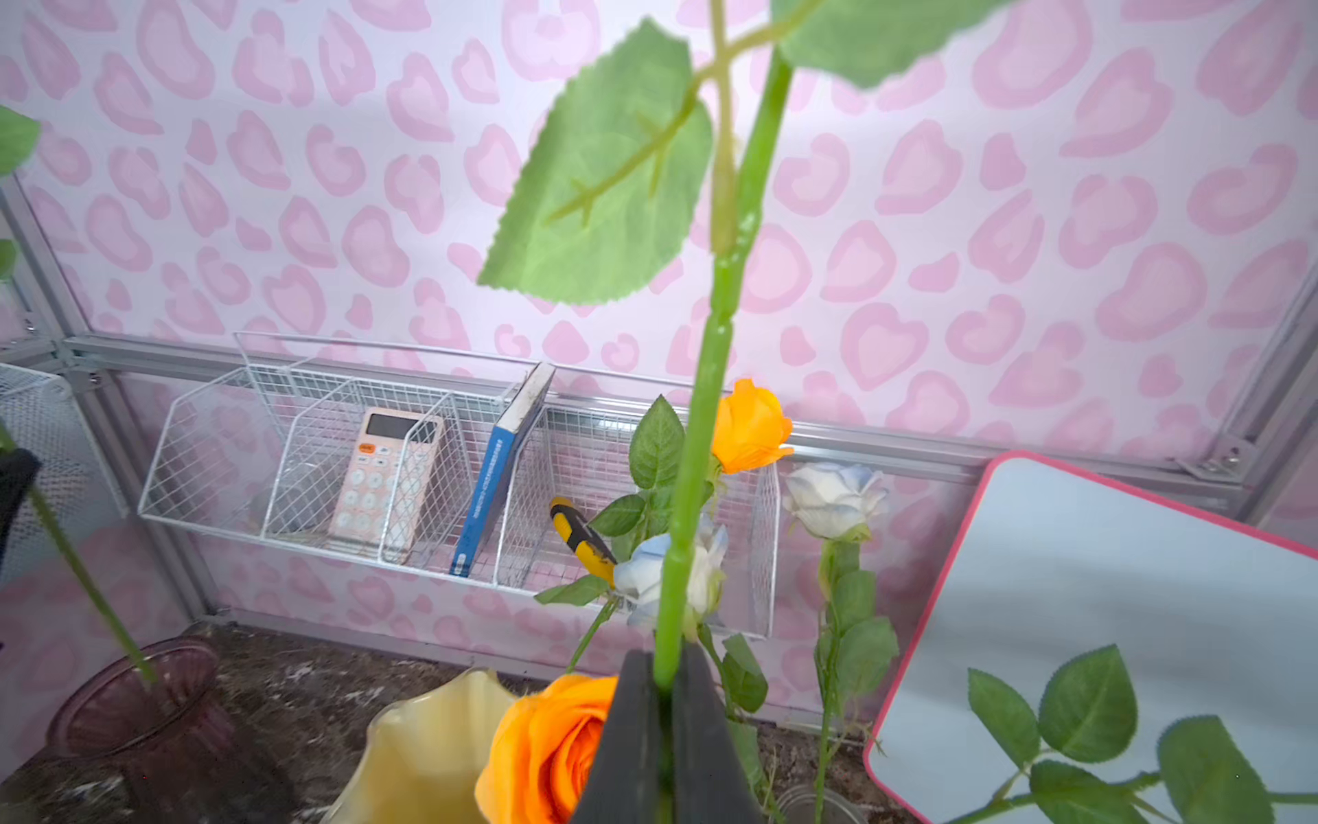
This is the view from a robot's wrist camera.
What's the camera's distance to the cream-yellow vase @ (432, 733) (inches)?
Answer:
14.4 inches.
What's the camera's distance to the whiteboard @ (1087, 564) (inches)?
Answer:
14.5 inches.
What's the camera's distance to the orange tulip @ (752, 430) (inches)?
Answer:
12.3 inches.
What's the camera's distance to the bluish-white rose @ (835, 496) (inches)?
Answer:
12.7 inches.
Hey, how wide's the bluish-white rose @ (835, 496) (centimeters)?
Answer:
6.6 centimeters.
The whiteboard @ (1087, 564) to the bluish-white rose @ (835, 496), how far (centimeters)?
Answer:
23.1 centimeters.
